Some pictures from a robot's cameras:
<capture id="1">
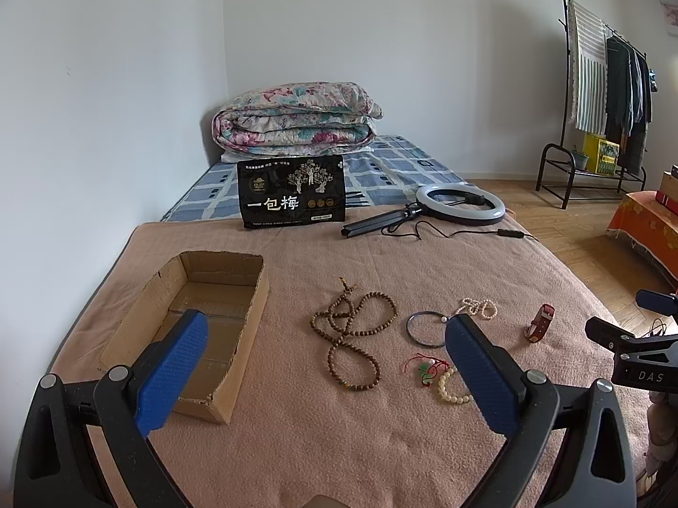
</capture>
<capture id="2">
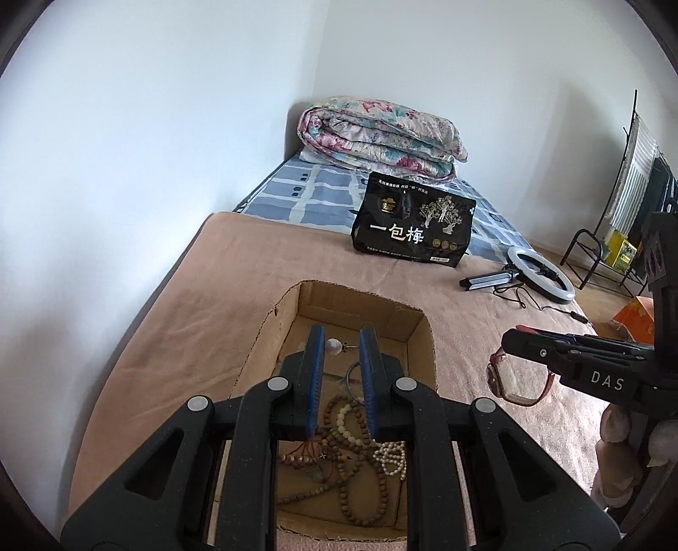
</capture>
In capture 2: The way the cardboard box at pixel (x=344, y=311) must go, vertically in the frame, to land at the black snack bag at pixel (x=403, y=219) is up.
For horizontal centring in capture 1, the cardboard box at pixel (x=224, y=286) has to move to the right.
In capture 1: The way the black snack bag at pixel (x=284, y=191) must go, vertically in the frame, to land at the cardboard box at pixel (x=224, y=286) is down.
